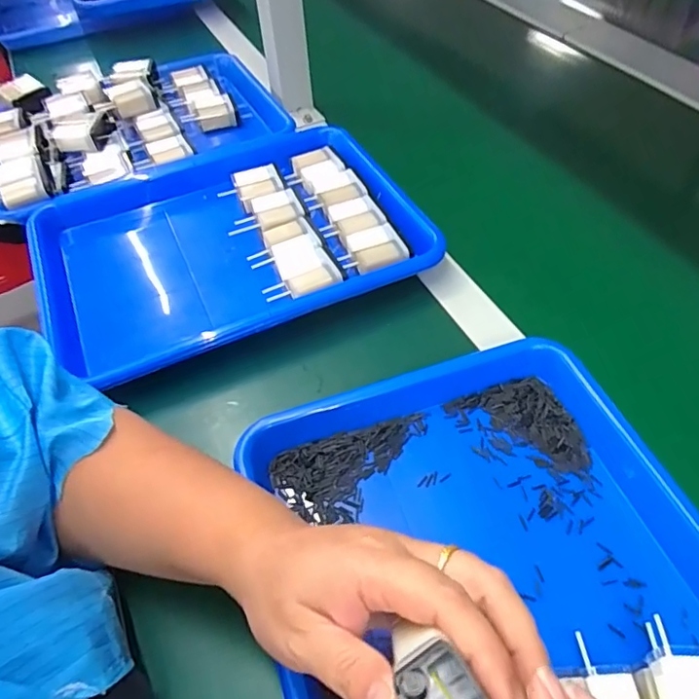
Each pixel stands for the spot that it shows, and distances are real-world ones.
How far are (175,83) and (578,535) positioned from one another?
2.323 feet

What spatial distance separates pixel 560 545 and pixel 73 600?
26.8 centimetres

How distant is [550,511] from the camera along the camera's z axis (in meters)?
0.35

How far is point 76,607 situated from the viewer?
25.2 centimetres

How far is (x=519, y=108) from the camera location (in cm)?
231.6

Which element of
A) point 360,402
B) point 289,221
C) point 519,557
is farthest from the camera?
point 289,221

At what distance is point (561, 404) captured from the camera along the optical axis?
0.40m

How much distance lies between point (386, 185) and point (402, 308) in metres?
0.14

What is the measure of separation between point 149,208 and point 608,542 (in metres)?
0.51

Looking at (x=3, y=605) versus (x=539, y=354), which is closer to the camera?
(x=3, y=605)

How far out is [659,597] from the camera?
1.037 ft

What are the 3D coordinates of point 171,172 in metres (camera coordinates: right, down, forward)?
(-0.186, -0.185, 0.583)

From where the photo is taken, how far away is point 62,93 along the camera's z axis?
664 millimetres

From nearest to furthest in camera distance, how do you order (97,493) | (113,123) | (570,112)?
(97,493)
(113,123)
(570,112)

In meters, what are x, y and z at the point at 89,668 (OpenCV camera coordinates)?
(-0.111, 0.136, 0.237)

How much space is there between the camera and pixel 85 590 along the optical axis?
0.871 ft

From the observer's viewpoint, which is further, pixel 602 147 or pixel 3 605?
pixel 602 147

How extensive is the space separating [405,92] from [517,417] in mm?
542

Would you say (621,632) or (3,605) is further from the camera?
(621,632)

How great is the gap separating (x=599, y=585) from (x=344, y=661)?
195 mm

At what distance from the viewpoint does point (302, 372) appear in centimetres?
44.7

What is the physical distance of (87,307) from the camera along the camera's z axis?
1.571 feet

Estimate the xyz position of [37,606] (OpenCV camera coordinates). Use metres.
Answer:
(-0.131, 0.108, 0.234)
